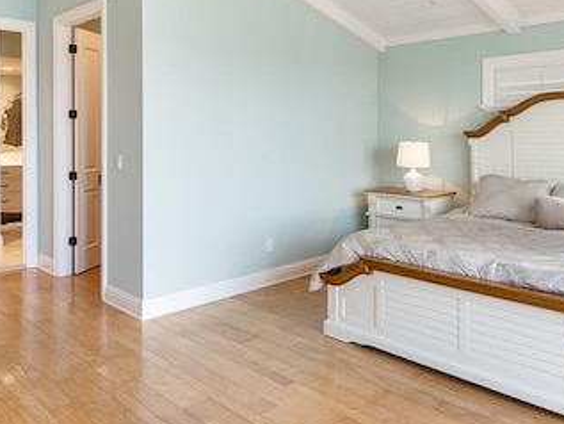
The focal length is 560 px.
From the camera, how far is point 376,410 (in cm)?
279

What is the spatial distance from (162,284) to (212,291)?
0.48 metres

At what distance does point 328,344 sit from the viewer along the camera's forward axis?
3.64 m

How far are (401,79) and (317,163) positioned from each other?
1.36 meters

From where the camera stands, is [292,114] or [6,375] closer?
[6,375]

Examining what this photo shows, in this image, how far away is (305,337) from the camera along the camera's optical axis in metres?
3.76

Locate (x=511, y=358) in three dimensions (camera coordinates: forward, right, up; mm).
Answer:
(2904, 1164, -741)

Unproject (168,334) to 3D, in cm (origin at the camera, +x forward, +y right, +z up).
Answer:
(382, -77, -82)

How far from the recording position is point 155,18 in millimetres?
4018

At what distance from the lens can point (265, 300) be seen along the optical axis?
4577 mm

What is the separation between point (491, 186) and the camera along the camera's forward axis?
4679 millimetres

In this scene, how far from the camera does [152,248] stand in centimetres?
414

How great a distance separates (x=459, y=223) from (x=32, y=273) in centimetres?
395

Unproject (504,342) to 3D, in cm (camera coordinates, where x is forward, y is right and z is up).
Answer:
(292, 114, -67)

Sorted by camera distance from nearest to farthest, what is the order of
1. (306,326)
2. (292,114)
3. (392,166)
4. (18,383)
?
(18,383) < (306,326) < (292,114) < (392,166)

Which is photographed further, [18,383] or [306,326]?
[306,326]

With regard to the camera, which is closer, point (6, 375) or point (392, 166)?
point (6, 375)

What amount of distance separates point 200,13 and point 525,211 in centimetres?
295

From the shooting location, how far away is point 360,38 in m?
5.75

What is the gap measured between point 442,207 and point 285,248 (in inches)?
60.7

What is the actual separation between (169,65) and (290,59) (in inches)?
52.6

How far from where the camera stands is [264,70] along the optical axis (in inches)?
190

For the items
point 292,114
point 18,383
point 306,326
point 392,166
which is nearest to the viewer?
point 18,383
